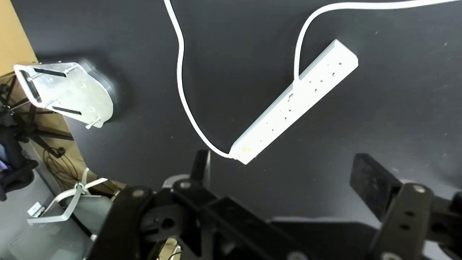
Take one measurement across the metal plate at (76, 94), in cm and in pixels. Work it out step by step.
Real span ≈ 28.4 cm
Edge pixels: (14, 66), (113, 109)
Span in the image = √((113 − 14)² + (109 − 66)²) = 108 px
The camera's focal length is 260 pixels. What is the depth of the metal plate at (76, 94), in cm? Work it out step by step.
Depth = focal length × real span / span in the image = 260 × 28.4 / 108 = 68.4 cm
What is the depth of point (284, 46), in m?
0.47
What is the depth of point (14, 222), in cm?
222.9
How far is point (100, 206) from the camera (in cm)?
173.7
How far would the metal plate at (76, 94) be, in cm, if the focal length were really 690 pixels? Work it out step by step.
Depth = focal length × real span / span in the image = 690 × 28.4 / 108 = 181.4 cm
